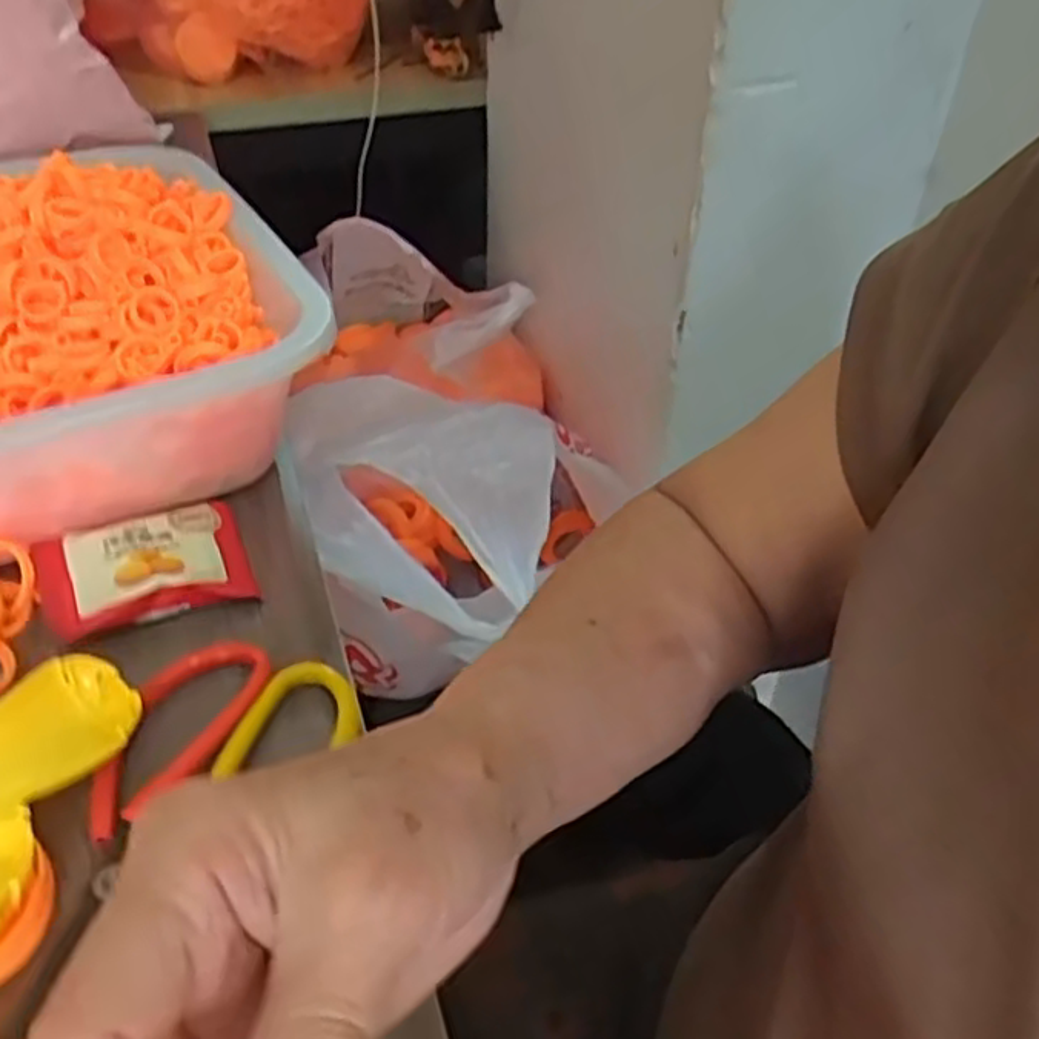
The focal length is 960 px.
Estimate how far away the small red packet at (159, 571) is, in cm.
43.3
